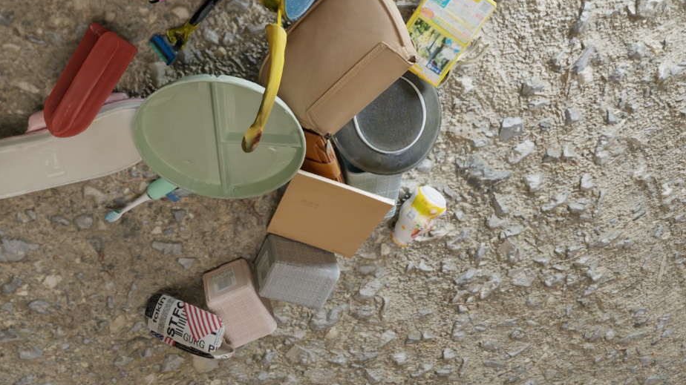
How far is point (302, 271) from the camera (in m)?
1.085
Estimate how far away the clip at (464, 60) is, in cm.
99.9
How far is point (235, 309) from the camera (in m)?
1.095
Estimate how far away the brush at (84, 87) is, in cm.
83.1
